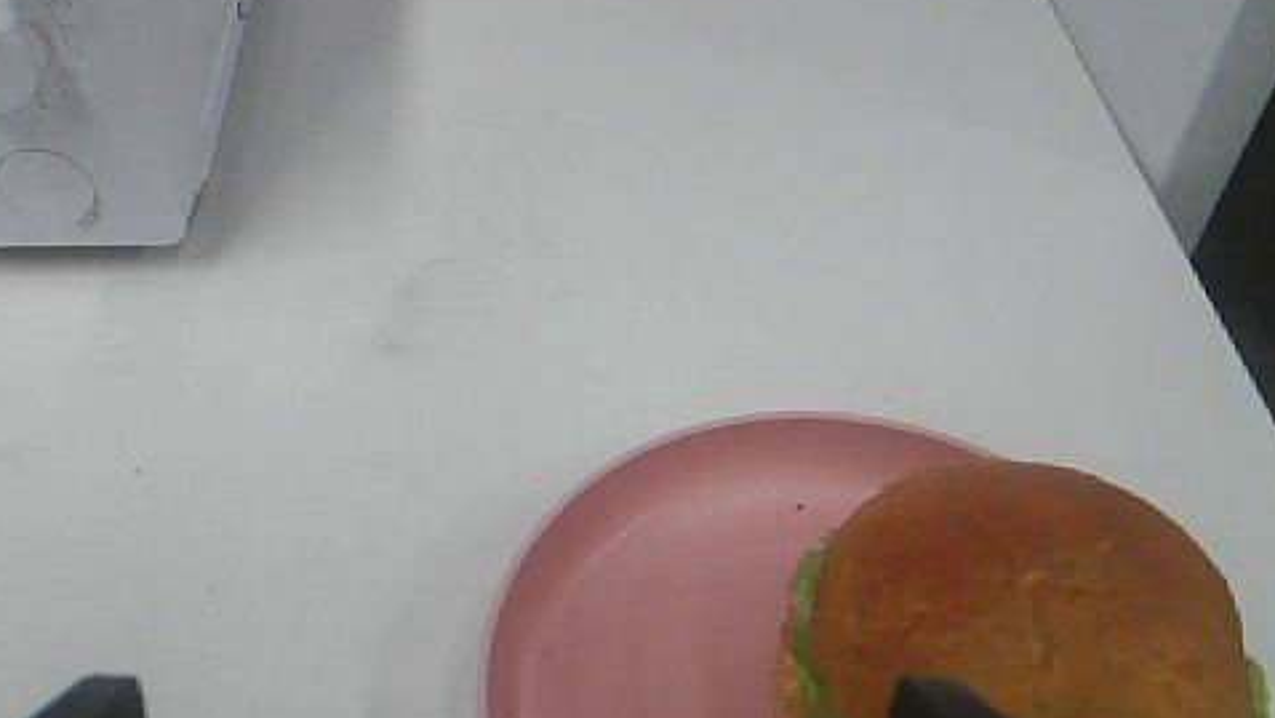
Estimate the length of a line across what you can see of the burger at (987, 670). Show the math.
Physical span ≈ 11.8 cm
Endpoints: (777, 689), (1244, 649)
Span in pixels = √((1244 - 777)² + (689 - 649)²) = 469 px
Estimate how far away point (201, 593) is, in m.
0.43
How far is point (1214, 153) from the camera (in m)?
0.54
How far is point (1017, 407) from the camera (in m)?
0.48
